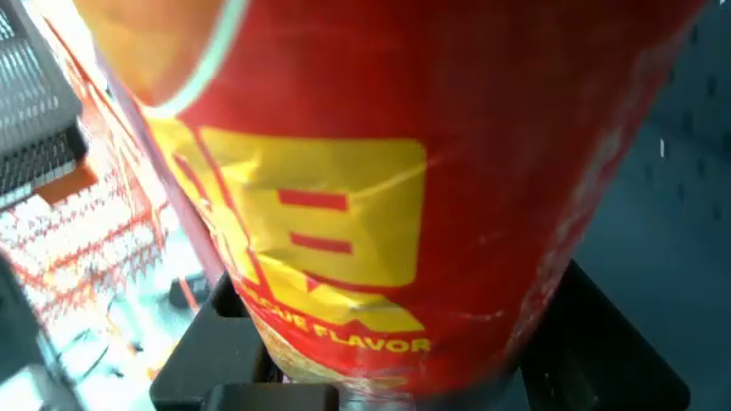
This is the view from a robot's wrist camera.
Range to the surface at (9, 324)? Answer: 0.420m
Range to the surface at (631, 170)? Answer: 0.304m
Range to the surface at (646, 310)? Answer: 0.250m
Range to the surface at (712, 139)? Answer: 0.252m
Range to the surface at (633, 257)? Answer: 0.272m
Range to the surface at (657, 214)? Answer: 0.288m
